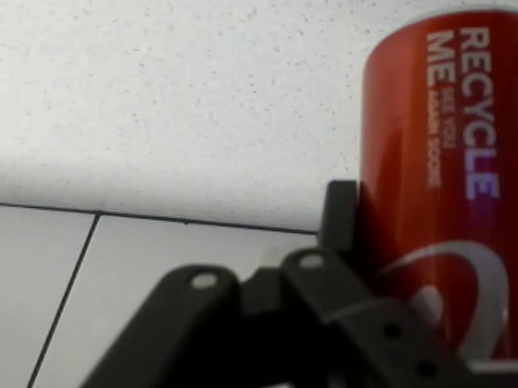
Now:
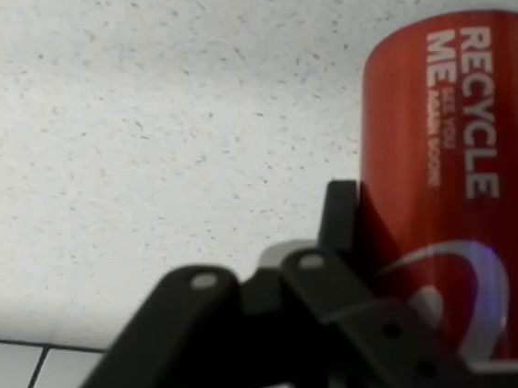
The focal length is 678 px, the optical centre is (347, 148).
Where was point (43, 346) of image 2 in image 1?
[94, 214]
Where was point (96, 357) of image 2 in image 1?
[141, 223]
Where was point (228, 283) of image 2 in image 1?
on the gripper
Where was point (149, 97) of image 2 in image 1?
out of view
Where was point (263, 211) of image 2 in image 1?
[296, 63]
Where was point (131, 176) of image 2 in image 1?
[193, 31]
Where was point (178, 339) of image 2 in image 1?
on the gripper
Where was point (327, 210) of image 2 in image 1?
on the gripper
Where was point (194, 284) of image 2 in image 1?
on the gripper
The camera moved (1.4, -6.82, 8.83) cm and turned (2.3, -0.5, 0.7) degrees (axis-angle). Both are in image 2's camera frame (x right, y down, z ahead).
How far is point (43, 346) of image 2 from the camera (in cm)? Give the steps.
In image 1: (94, 214)
Lens distortion: small
With the camera's turn undone = (94, 214) rotated by (-2.3, 0.5, -0.7) degrees = (101, 244)
Disparity in y = 244 - 346 = -102 px
Pixels from centre = 244 - 148 = 96 px
Depth = (focal length × move down - pixels from centre × move ahead) / disparity = (678 × (-6.82) - 96 × 8.83) / (-102) = (-4623.96 - 847.68) / (-102) = -5471.64 / (-102) = 53.6 cm
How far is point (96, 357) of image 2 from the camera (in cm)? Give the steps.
In image 1: (141, 223)
Lens distortion: small
With the camera's turn undone = (141, 223) rotated by (-2.3, 0.5, -0.7) degrees = (147, 253)
Disparity in y = 253 - 357 = -104 px
Pixels from centre = 253 - 148 = 105 px
Depth = (focal length × move down - pixels from centre × move ahead) / disparity = (678 × (-6.82) - 105 × 8.83) / (-104) = (-4623.96 - 927.15) / (-104) = -5551.11 / (-104) = 53.4 cm
